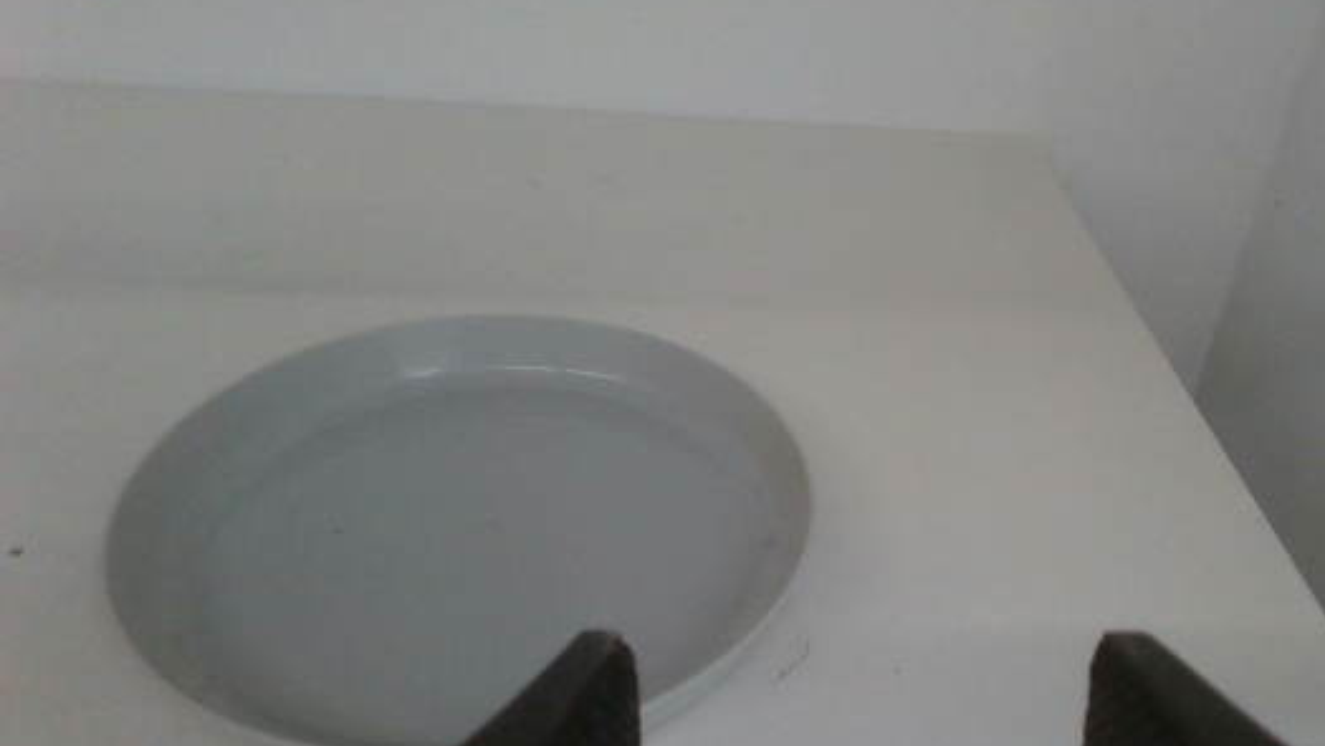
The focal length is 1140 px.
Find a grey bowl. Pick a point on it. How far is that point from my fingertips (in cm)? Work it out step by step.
Where the fingertips would meet: pixel (873, 704), depth ≈ 11.9 cm
Grey bowl: pixel (458, 517), depth ≈ 33.9 cm
Forward = object depth - fingertip depth = 33.9 - 11.9 = 22.0 cm
Right of the fingertips ≈ -11.0 cm
Down from the fingertips ≈ 0.3 cm
Straight-line distance = sqrt(forward^2 + right^2 + down^2) = sqrt(22.0^2 + (-11.0)^2 + 0.3^2) = 24.6 cm
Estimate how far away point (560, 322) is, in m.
0.40
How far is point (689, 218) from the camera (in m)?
0.52
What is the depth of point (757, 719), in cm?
28.7
